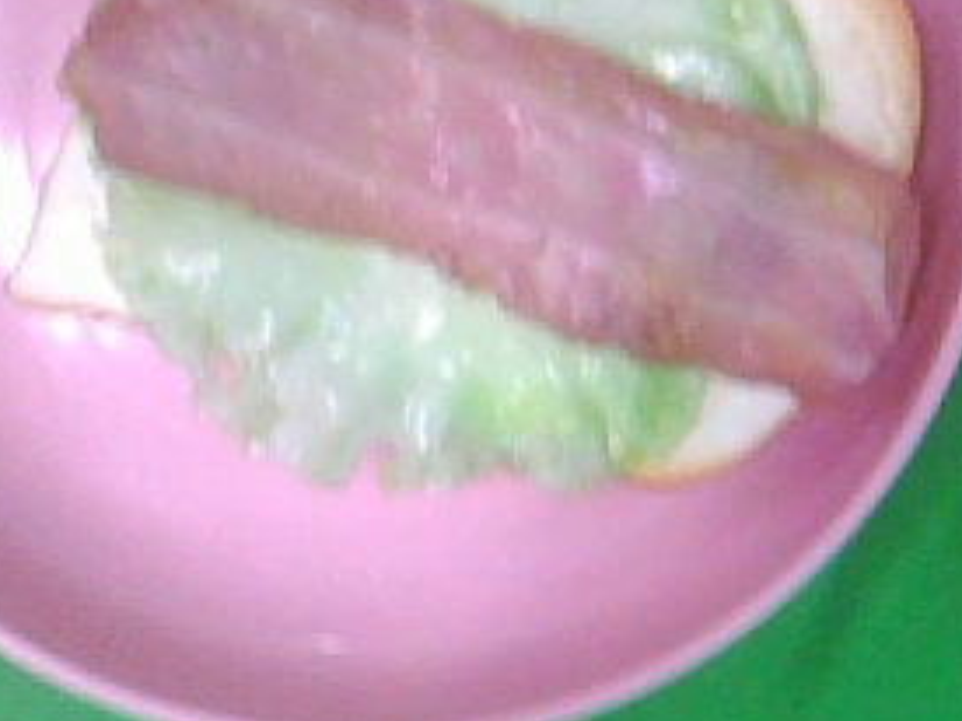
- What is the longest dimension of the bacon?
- ~13.4cm
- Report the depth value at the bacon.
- ~27.3cm
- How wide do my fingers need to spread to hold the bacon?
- ~4.0cm
